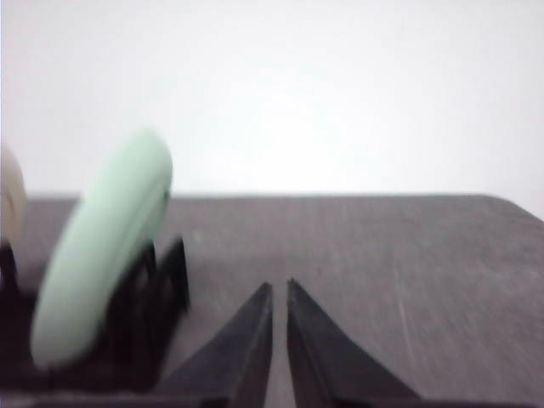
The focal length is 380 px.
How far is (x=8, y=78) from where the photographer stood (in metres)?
0.682

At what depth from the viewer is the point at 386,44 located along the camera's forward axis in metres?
0.666

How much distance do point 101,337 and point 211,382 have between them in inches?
10.46

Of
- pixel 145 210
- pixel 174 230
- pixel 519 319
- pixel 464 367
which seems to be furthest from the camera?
pixel 174 230

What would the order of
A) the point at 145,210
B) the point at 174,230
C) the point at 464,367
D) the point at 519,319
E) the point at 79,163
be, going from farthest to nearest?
the point at 79,163 → the point at 174,230 → the point at 519,319 → the point at 464,367 → the point at 145,210

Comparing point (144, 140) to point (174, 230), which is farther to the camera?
point (174, 230)

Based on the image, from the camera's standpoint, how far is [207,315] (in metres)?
0.396

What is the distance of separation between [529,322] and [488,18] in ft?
1.698

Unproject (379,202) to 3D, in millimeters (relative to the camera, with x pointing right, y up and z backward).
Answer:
(186, 0, -712)

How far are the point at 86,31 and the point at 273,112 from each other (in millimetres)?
344

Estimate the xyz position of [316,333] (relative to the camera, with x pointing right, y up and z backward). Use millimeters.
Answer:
(9, -31, -90)

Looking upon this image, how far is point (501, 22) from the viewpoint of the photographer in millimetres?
653

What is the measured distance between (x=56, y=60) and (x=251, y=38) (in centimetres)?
34.2

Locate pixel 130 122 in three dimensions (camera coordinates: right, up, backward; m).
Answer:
(-0.274, 0.148, -0.710)

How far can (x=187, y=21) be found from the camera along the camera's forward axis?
2.139 ft

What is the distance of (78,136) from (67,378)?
0.533 m

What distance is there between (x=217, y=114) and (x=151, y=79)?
12.7 centimetres

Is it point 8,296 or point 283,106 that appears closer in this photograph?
point 8,296

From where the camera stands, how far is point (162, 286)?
0.330 meters

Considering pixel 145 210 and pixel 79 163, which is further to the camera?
pixel 79 163

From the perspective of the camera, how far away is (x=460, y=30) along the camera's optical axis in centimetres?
65.7

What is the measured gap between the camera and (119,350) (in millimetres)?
304

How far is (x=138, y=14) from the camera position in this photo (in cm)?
64.7
